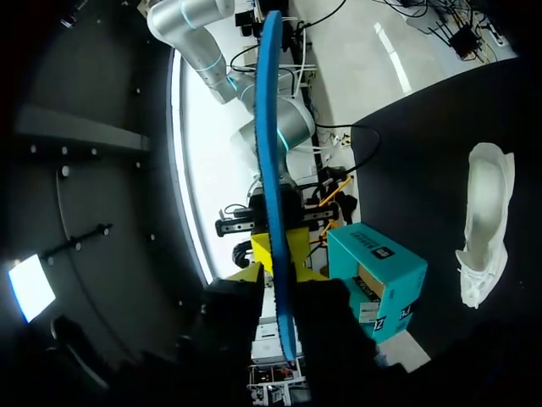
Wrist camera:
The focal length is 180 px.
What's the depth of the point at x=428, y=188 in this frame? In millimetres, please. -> Roughly 305 millimetres from the viewpoint.
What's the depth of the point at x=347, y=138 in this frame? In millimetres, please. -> Roughly 2060 millimetres from the viewpoint.
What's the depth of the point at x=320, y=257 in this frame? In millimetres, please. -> Roughly 3339 millimetres from the viewpoint.
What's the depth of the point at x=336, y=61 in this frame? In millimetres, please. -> Roughly 1665 millimetres from the viewpoint.
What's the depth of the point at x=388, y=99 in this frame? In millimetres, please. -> Roughly 1124 millimetres from the viewpoint.
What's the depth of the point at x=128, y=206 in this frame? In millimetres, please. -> Roughly 2147 millimetres from the viewpoint.
